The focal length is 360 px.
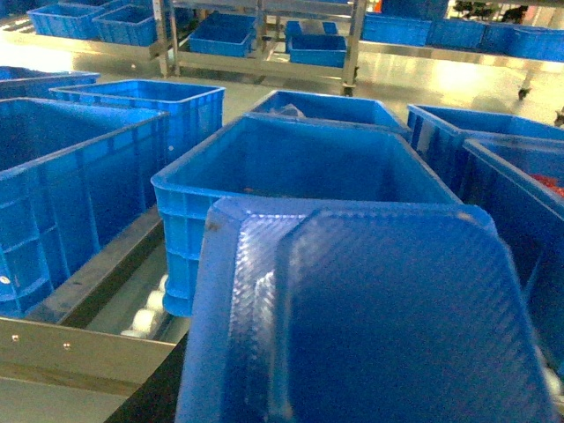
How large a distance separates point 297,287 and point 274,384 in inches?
0.80

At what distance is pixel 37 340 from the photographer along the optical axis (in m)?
0.360

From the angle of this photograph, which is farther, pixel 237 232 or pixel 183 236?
pixel 183 236

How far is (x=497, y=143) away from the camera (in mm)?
695

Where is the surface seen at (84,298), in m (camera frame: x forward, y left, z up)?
(0.409, 0.238, -0.090)

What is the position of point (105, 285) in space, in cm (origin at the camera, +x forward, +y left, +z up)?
(44.8, 23.4, -8.2)

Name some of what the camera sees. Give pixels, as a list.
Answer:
- empty bin [291, 176]

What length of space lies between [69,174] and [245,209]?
0.413m

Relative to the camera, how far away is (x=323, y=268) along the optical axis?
0.082m

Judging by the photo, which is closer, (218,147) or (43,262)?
(43,262)

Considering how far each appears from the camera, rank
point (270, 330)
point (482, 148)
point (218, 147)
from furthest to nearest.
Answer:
1. point (482, 148)
2. point (218, 147)
3. point (270, 330)

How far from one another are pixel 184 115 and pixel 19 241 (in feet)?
1.796

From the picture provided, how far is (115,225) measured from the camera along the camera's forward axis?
537 mm

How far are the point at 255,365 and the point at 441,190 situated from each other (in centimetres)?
39.7

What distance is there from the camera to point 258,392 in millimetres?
68

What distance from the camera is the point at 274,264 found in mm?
83

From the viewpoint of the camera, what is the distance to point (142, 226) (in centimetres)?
54.4

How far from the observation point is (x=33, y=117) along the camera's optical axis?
2.368ft
